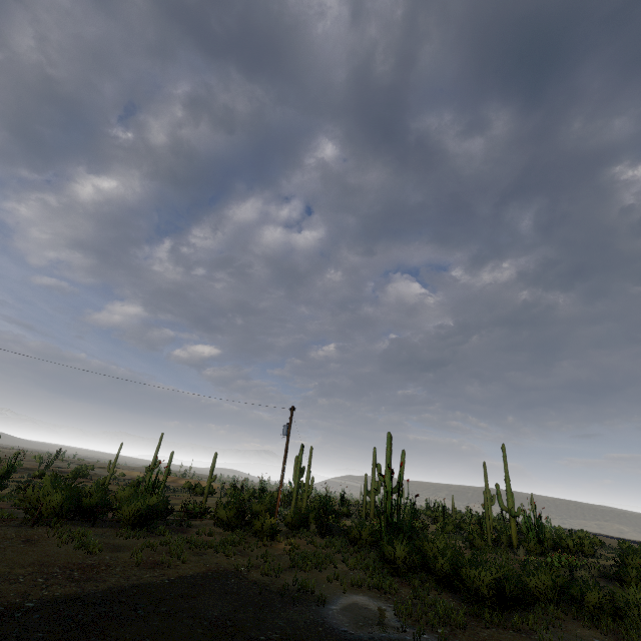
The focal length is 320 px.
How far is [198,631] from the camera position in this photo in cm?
723

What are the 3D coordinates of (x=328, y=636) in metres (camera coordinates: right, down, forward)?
(0.19, 7.96, 8.08)

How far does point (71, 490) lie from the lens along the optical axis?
16.9m

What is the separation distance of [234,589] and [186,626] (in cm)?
370

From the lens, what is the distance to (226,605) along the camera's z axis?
905 centimetres

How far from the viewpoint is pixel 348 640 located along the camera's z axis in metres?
8.07

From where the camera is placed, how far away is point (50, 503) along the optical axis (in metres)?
14.6

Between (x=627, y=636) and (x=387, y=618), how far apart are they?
868 cm

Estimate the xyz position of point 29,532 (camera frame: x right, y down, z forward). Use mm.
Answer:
(-11929, 8685, 13141)

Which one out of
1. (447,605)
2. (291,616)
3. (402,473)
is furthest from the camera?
(402,473)

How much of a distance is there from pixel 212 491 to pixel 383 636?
6029cm

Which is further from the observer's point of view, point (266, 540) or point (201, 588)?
point (266, 540)

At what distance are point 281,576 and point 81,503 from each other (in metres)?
11.9

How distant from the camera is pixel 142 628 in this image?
6.95 meters

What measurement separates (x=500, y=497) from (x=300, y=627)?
3284 cm

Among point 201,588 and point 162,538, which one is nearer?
point 201,588

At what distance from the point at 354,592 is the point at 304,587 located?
6.76 ft

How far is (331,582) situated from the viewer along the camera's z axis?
12.9 m

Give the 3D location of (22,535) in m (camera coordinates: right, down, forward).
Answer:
(-11.77, 8.48, 12.66)

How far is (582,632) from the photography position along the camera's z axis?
37.2 ft

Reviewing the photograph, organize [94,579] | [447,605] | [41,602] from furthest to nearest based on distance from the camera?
[447,605]
[94,579]
[41,602]

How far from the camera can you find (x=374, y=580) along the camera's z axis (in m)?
13.1

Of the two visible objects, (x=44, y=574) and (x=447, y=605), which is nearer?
(x=44, y=574)
